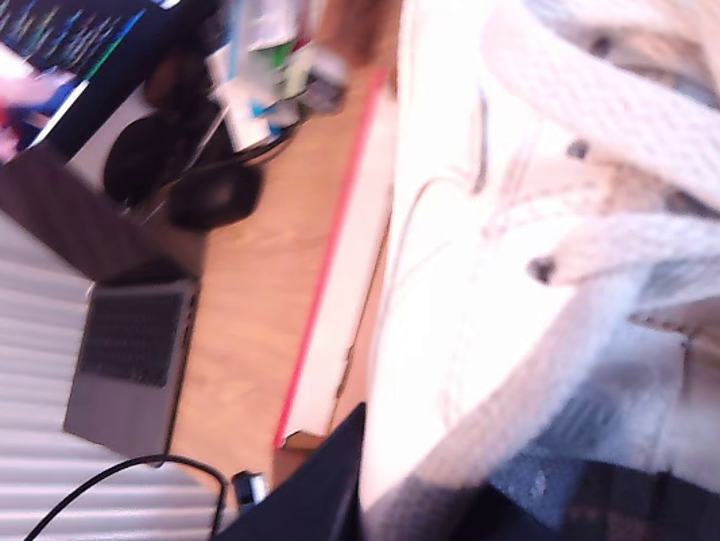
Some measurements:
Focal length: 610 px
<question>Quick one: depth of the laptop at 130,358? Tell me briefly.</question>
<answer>The depth at the laptop at 130,358 is 801 mm.</answer>
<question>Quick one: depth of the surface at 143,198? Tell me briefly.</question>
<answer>The depth at the surface at 143,198 is 909 mm.</answer>
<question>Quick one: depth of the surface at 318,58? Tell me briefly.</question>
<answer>The depth at the surface at 318,58 is 607 mm.</answer>
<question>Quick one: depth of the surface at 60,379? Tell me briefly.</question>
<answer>The depth at the surface at 60,379 is 934 mm.</answer>
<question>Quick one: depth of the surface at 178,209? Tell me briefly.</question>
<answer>The depth at the surface at 178,209 is 756 mm.</answer>
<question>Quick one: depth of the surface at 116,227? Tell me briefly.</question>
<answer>The depth at the surface at 116,227 is 728 mm.</answer>
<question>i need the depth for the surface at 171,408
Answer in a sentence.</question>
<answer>The range from the camera to the surface at 171,408 is 699 mm.</answer>
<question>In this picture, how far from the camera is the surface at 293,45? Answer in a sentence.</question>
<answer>The distance from the camera to the surface at 293,45 is 622 mm.</answer>
